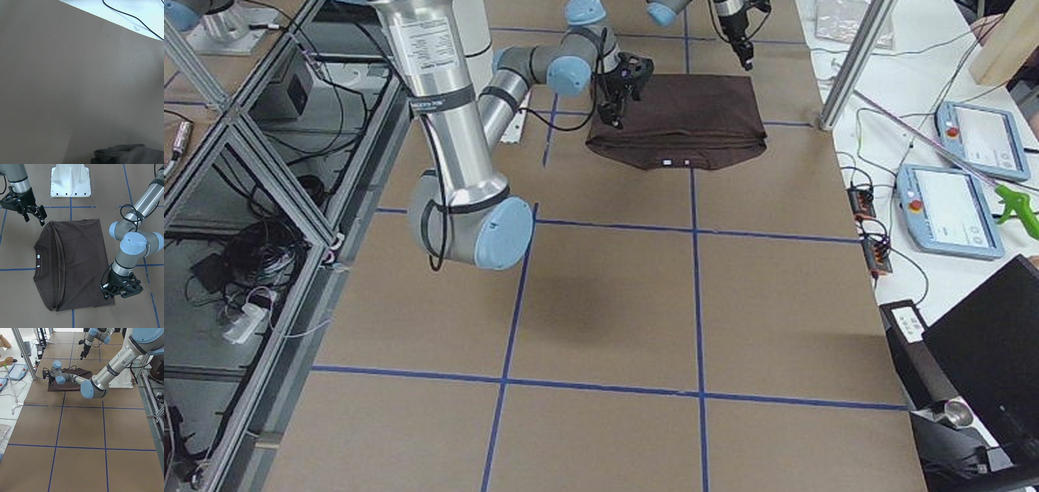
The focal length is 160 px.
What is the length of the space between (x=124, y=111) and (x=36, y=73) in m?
0.145

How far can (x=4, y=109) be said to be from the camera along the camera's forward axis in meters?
0.211

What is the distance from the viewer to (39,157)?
0.198 meters

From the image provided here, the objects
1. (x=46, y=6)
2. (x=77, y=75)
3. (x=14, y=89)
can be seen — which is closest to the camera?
(x=14, y=89)

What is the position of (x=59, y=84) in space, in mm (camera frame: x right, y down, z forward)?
(-33, 4, 237)

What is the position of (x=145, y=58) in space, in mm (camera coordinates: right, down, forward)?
(119, -44, 290)

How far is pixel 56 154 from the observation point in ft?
0.667

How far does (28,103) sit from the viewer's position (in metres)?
0.219

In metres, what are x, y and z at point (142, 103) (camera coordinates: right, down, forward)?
(0.099, 0.035, 0.255)

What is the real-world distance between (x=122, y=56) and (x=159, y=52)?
0.082 m

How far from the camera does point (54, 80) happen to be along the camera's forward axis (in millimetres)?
238

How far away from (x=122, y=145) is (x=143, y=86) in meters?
0.106

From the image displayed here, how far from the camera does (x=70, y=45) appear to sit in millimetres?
266

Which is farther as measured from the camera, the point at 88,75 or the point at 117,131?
the point at 88,75

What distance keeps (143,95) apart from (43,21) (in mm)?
208

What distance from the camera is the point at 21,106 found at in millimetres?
216

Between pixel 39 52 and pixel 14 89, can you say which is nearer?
pixel 14 89

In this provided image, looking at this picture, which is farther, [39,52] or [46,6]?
[46,6]

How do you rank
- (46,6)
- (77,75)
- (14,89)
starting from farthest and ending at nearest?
(46,6), (77,75), (14,89)

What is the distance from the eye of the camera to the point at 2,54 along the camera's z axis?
0.776 feet

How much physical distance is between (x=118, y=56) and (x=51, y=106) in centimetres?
14.3

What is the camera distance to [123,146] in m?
0.222

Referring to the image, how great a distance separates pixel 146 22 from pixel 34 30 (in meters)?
0.363
